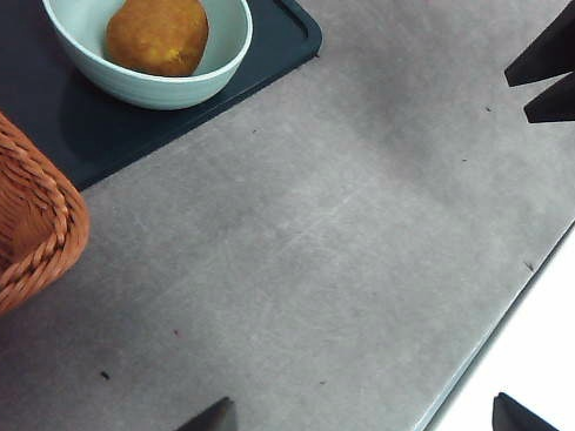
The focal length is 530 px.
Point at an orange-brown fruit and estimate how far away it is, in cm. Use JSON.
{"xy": [154, 35], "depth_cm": 33.1}
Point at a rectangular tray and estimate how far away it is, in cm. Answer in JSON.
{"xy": [92, 134], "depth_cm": 33.9}
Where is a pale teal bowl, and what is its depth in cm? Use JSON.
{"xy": [79, 20], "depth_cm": 34.5}
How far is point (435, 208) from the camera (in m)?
0.427
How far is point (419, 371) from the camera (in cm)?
36.2
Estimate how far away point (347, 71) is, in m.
0.451
